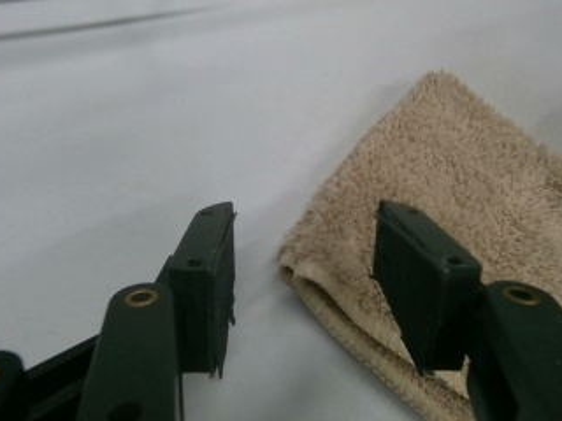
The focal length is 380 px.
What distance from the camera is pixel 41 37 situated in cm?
14.4

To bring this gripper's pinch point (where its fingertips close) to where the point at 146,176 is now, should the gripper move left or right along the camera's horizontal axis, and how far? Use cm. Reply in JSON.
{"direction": "left", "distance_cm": 5.2}

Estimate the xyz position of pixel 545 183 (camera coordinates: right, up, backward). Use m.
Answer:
(0.118, 0.012, -0.174)

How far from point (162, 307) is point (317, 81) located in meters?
0.141

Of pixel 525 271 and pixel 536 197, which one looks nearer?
pixel 525 271

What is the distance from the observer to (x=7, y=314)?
100 millimetres

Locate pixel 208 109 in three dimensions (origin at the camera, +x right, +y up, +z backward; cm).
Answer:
(-2.9, 4.0, -15.2)

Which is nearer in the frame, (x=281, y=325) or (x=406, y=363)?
(x=406, y=363)

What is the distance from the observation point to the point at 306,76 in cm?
17.7

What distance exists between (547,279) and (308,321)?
0.300 ft

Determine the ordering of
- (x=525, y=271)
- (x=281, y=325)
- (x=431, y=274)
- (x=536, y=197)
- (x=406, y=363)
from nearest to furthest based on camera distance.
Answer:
(x=431, y=274)
(x=406, y=363)
(x=281, y=325)
(x=525, y=271)
(x=536, y=197)

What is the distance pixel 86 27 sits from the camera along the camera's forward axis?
154 millimetres

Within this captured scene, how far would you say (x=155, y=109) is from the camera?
0.475 ft

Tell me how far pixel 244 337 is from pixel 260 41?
0.135 m

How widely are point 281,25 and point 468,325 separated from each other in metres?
0.168

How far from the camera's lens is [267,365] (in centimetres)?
11.4

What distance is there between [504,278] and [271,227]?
8.5 cm

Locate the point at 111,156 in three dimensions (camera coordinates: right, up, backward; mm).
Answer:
(-59, 19, -130)

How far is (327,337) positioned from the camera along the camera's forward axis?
0.370ft

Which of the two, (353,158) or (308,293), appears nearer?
(308,293)

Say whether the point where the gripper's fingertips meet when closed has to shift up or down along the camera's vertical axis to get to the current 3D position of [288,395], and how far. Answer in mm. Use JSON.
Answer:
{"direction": "down", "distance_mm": 47}

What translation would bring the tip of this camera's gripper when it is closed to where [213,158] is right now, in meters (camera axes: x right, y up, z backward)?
(-0.030, 0.027, -0.028)

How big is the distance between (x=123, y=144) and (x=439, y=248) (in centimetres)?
10.9

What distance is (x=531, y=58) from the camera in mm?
243

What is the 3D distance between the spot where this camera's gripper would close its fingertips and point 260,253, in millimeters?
21

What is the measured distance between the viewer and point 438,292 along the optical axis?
6.9cm

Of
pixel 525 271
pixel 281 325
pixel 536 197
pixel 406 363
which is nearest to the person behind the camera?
pixel 406 363
